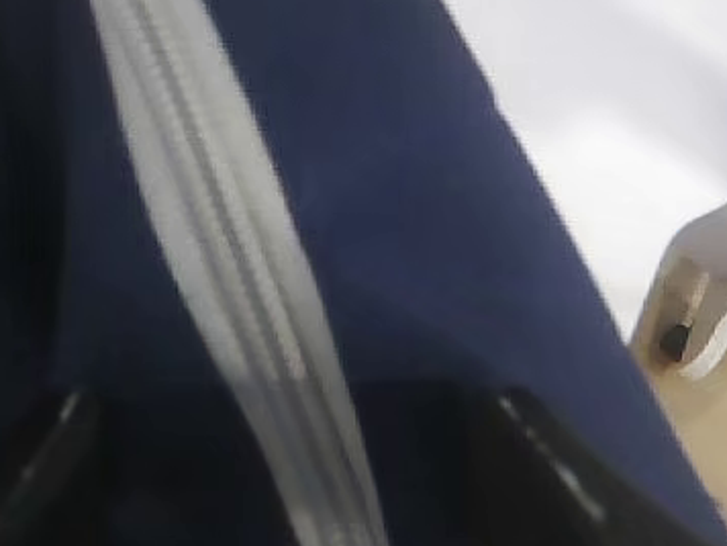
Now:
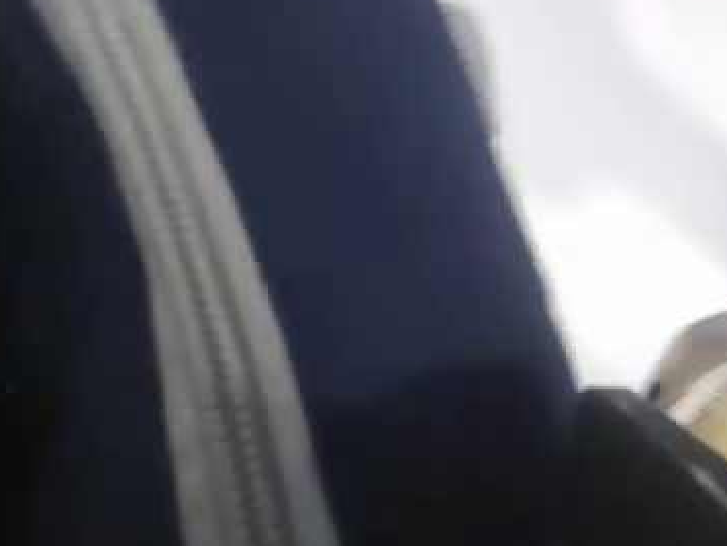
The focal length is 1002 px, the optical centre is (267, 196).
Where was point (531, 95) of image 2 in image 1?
[499, 28]
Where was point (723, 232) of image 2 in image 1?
[704, 134]
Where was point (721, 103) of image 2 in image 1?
[684, 14]
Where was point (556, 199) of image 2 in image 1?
[537, 123]
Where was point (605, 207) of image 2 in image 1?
[585, 125]
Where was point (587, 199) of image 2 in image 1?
[566, 119]
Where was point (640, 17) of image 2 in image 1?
out of view
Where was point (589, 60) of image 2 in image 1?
out of view
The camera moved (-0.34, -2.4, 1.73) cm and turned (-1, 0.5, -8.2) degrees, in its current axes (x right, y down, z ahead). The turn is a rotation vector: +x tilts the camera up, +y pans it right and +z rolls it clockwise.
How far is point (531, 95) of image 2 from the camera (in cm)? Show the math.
Match in image 1: (499, 28)
Lens distortion: small
With the camera's turn undone = (499, 28) rotated by (1, -0.5, 8.2) degrees = (513, 45)
Disparity in y = 45 - 95 = -50 px
Pixels from centre = 45 - 196 = -151 px
Depth = (focal length * move down - pixels from centre * move ahead) / disparity = (1002 * (-2.4) - (-151) * 1.73) / (-50) = (-2404.8 - (-261.23)) / (-50) = -2143.57 / (-50) = 42.9 cm
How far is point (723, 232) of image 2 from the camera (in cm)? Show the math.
Match in image 1: (704, 134)
Lens distortion: small
With the camera's turn undone = (704, 134) rotated by (1, -0.5, 8.2) degrees = (700, 179)
Disparity in y = 179 - 232 = -53 px
Pixels from centre = 179 - 196 = -17 px
Depth = (focal length * move down - pixels from centre * move ahead) / disparity = (1002 * (-2.4) - (-17) * 1.73) / (-53) = (-2404.8 - (-29.41)) / (-53) = -2375.39 / (-53) = 44.8 cm
